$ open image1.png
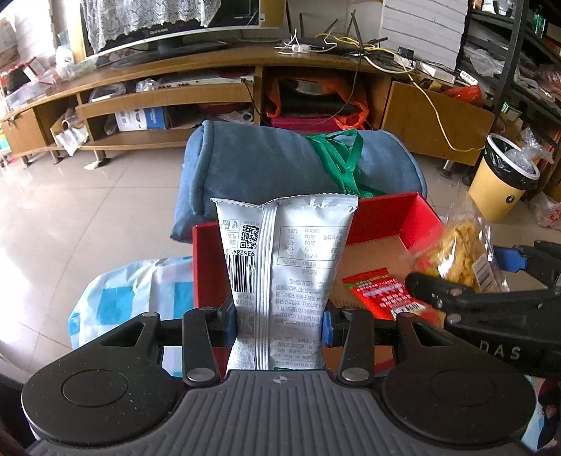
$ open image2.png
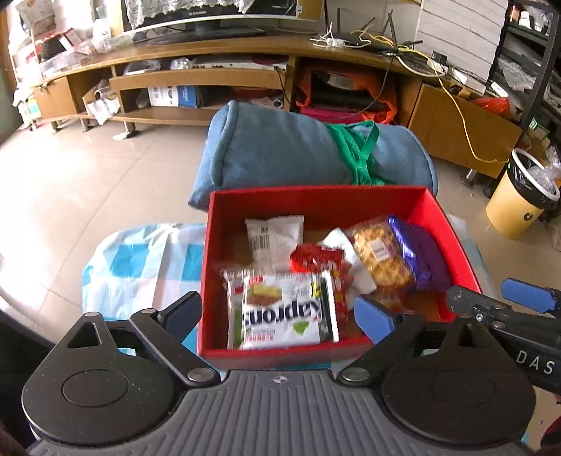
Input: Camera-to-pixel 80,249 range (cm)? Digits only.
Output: 61.9
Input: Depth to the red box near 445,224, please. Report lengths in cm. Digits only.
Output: 27.4
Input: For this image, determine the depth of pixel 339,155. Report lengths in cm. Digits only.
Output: 36.2
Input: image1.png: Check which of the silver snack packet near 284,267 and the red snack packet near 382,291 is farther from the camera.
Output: red snack packet
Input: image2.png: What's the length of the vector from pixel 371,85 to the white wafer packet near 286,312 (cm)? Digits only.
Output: 81.5
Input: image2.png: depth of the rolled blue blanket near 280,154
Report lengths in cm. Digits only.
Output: 31.7
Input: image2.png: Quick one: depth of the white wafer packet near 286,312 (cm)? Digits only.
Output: 19.6
